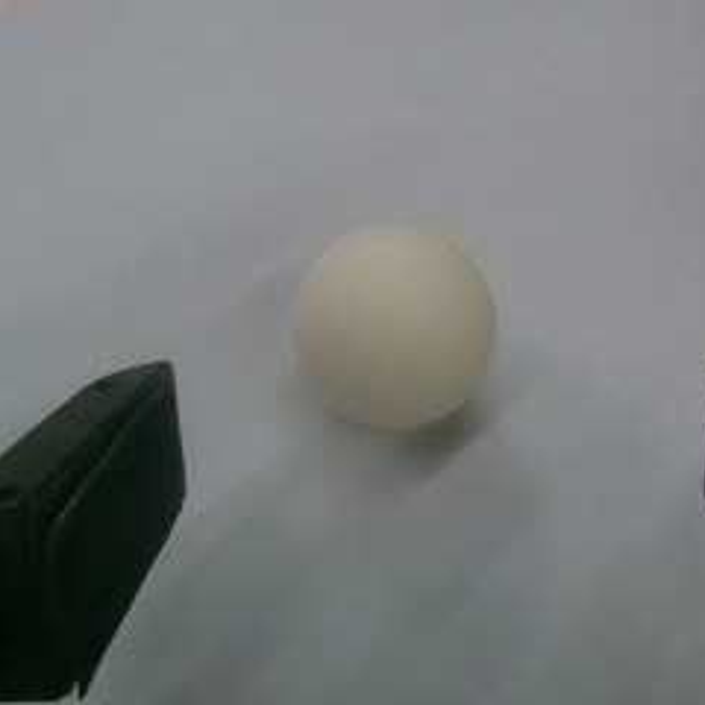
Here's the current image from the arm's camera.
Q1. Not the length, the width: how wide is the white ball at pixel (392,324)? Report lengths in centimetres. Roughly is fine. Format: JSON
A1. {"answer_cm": 4}

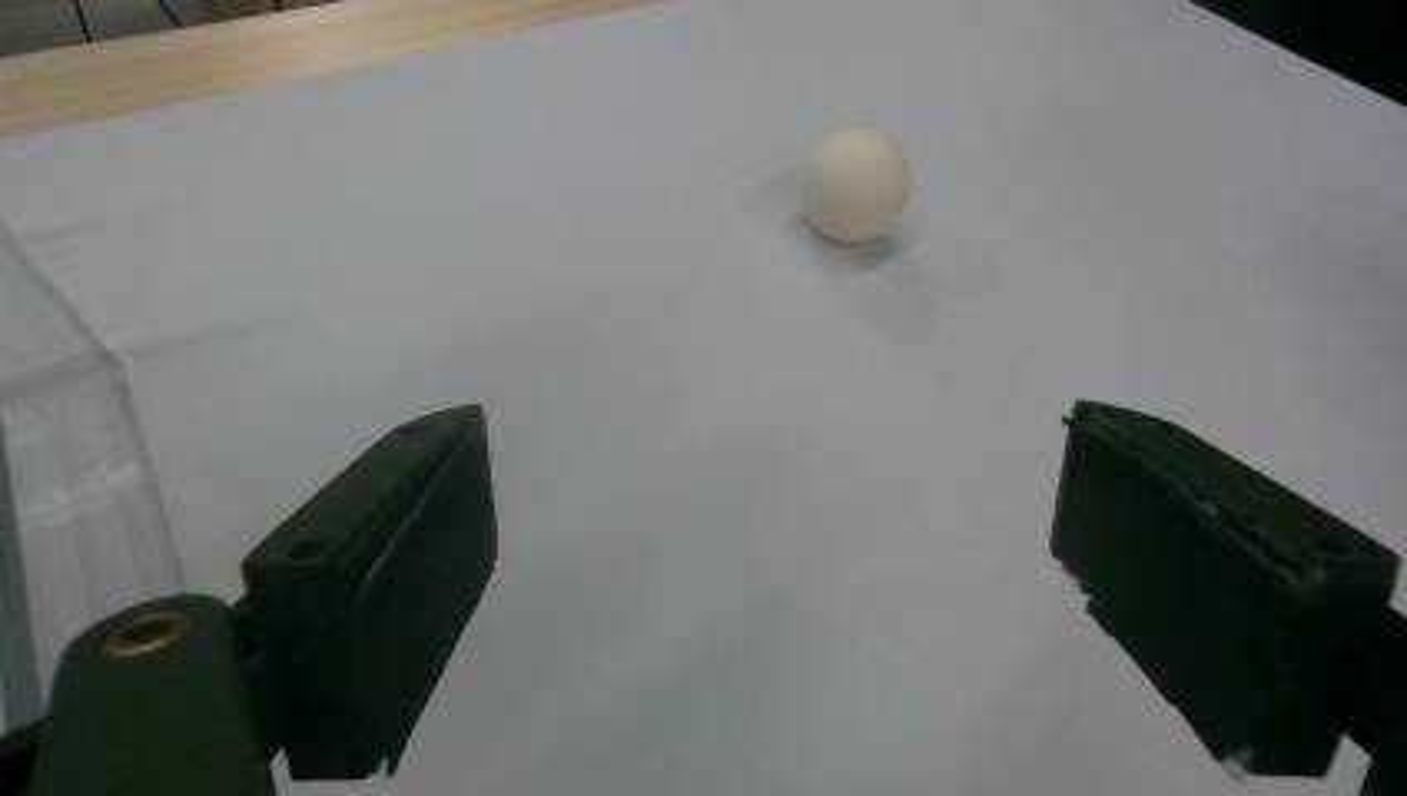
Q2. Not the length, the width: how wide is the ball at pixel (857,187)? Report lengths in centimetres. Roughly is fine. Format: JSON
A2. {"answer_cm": 4}

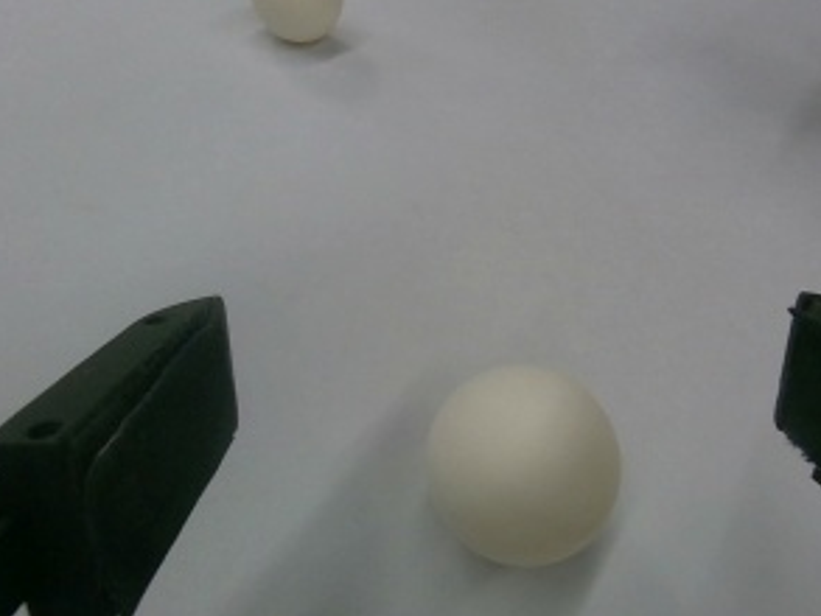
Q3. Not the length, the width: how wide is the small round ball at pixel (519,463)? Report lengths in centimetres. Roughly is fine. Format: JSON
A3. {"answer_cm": 4}

